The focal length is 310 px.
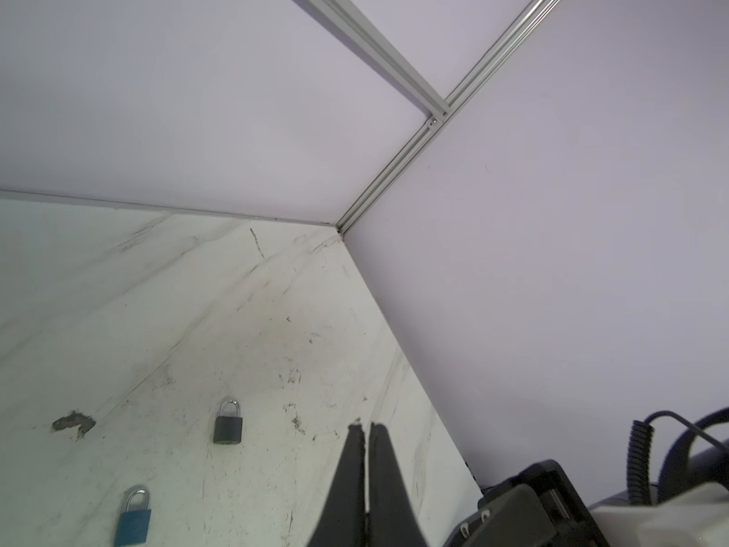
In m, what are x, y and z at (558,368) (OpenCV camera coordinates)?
(0.404, 0.184, 0.634)

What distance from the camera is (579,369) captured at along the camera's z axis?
0.613 meters

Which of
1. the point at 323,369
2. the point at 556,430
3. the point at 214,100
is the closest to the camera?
the point at 214,100

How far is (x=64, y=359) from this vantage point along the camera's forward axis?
33.4cm

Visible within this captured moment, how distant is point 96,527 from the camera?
28.7cm

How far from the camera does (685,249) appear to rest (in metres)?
0.508

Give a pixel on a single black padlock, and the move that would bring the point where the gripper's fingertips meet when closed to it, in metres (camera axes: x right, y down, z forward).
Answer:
[228, 429], offset (-0.171, 0.132, 0.295)

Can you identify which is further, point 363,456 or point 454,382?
point 454,382

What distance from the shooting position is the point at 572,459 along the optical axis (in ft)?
2.072

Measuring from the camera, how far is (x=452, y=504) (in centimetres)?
58.8

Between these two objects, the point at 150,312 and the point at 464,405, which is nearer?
the point at 150,312

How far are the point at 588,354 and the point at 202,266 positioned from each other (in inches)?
28.85

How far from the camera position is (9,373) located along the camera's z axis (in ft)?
0.989

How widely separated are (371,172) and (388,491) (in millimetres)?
770

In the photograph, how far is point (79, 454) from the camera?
0.303 metres

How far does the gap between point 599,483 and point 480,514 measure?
2.115ft

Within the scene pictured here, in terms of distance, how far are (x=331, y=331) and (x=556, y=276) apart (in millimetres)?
470

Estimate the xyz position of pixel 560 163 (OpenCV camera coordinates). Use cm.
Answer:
(38.8, -20.3, 59.9)
